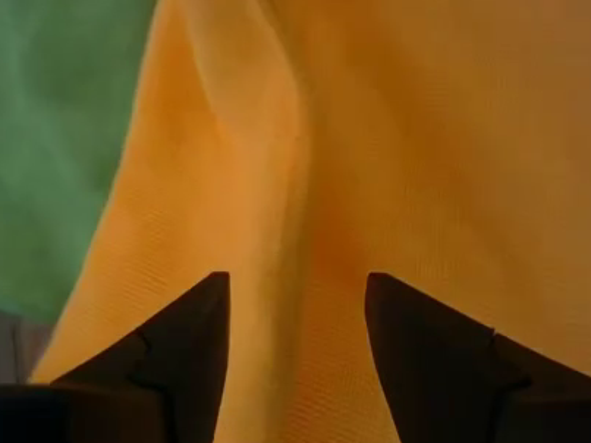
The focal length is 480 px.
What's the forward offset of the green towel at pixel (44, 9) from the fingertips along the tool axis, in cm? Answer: ~10.0 cm
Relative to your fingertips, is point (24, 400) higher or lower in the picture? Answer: Lower
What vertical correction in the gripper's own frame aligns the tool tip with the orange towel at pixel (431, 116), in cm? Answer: 3.4 cm up
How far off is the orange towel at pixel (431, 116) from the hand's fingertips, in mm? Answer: ~81 mm
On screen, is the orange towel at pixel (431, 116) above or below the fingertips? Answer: Above
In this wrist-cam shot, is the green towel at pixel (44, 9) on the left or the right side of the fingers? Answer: Left
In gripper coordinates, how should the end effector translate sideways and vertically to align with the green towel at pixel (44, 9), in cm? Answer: 9.5 cm left / 6.8 cm up
